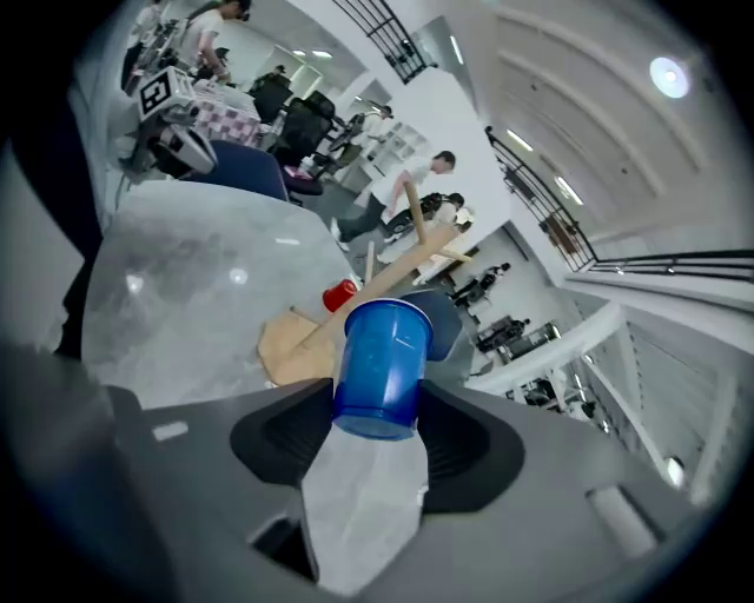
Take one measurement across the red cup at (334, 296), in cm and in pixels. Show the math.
Actual size ≈ 9.4 cm
Opposite edges: (325, 305), (352, 281)
Apparent size = √((352 - 325)² + (305 - 281)²) = 36 px
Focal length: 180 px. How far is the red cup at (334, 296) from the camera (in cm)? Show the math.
Depth = focal length × actual size / apparent size = 180 × 9.4 / 36 = 47.0 cm
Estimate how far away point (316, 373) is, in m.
0.317
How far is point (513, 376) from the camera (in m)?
1.814
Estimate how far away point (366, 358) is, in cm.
9.7
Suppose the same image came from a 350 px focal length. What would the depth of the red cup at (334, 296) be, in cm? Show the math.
Depth = focal length × actual size / apparent size = 350 × 9.4 / 36 = 91.4 cm
